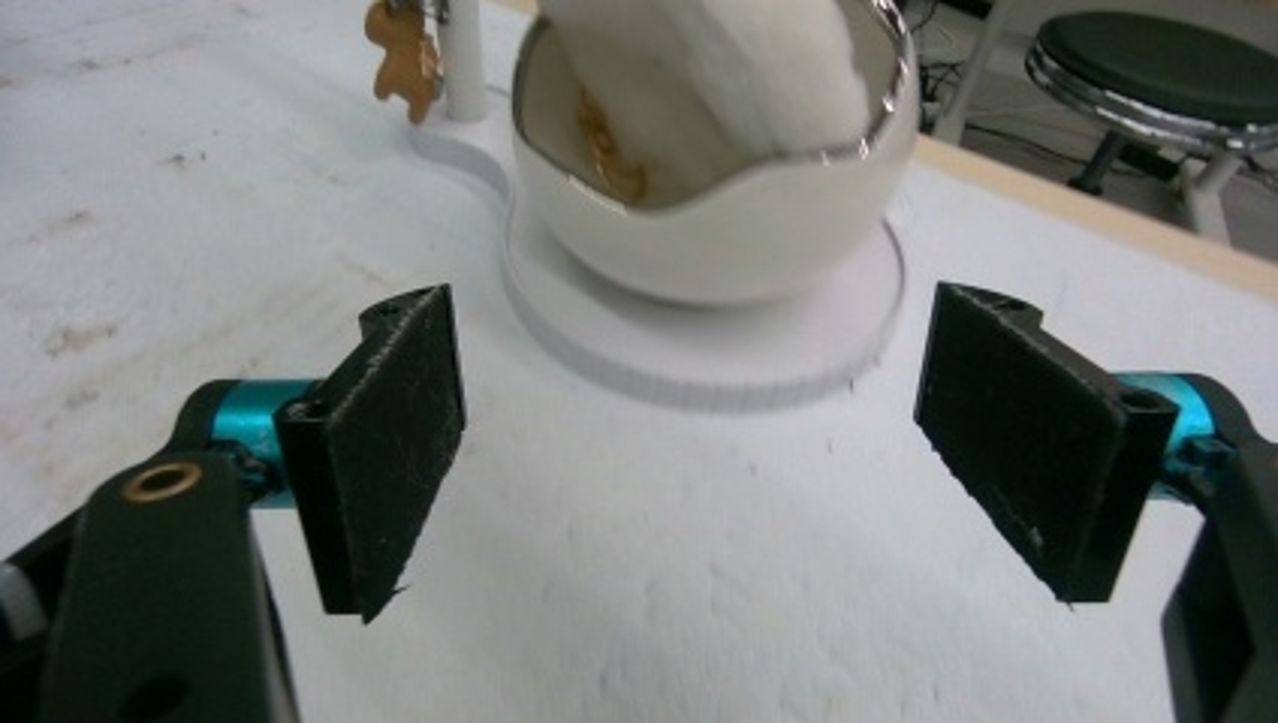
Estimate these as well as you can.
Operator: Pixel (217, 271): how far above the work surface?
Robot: 0.0 cm.
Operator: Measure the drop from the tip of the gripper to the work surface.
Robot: 9.0 cm.
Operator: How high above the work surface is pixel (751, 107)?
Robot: 10.2 cm.
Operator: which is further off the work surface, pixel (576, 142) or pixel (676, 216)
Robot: Pixel (676, 216).
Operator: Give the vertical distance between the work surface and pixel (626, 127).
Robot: 4.6 cm.
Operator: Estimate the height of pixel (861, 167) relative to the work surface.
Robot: 8.5 cm.
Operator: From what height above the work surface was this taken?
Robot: 17.7 cm.
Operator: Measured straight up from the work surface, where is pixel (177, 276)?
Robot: 0.0 cm.
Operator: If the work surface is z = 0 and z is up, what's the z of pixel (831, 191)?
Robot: 8.0 cm.
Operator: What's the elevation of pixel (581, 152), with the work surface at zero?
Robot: 3.8 cm.
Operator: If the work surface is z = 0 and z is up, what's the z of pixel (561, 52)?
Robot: 7.6 cm.
